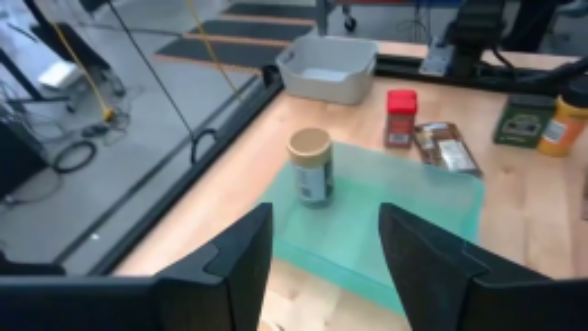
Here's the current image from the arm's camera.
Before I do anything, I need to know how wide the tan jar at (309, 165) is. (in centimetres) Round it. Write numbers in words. five centimetres
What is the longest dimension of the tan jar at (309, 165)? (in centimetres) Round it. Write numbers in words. eleven centimetres
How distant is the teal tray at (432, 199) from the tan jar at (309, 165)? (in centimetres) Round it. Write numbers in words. nineteen centimetres
